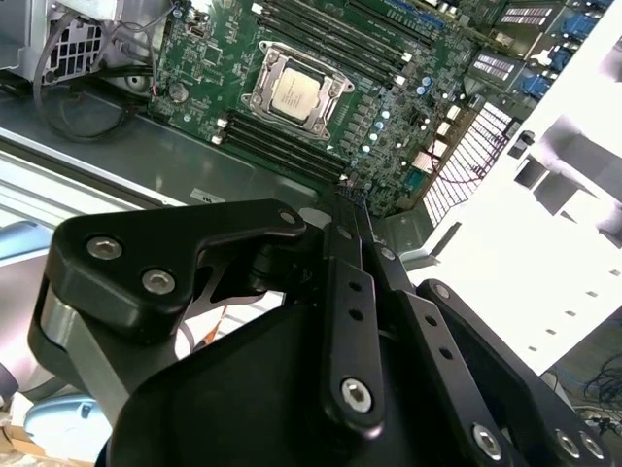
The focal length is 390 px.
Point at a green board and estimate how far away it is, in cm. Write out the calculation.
Location: (387, 46)
Edges: (181, 17), (436, 127)
Size in the image = √((436 − 181)² + (127 − 17)²) = 278 px
Physical size ≈ 27.5 cm
Distance from the camera = focal length × physical size / size in the image = 390 × 27.5 / 278 = 38.6 cm
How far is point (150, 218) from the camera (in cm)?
8.7
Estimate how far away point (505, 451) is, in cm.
6.3
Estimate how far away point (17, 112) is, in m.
0.320
